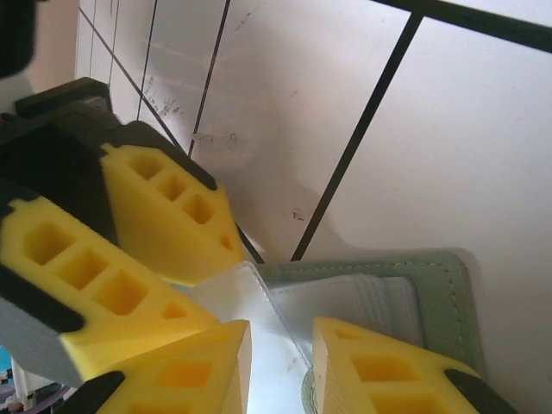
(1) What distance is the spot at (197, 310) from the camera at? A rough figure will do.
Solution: approx. 10 cm
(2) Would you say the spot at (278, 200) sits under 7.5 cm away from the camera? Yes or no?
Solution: no
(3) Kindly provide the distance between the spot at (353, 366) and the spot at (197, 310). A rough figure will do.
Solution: approx. 5 cm
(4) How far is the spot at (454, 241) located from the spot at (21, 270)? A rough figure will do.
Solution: approx. 10 cm
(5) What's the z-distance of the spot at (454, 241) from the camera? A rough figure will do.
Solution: approx. 8 cm
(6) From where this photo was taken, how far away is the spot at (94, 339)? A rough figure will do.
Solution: approx. 8 cm
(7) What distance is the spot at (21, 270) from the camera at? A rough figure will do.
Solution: approx. 8 cm
